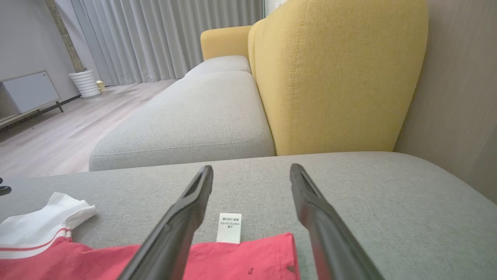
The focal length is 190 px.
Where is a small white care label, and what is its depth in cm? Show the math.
Location: (229, 228)
Endpoints: (228, 243), (230, 213)
Apparent size = √((230 - 228)² + (243 - 213)²) = 30 px
True size ≈ 3.2 cm
Distance from the camera = focal length × true size / apparent size = 190 × 3.2 / 30 = 20.3 cm
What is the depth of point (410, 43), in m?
0.361
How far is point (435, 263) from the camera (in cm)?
18.4
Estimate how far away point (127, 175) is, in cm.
36.6
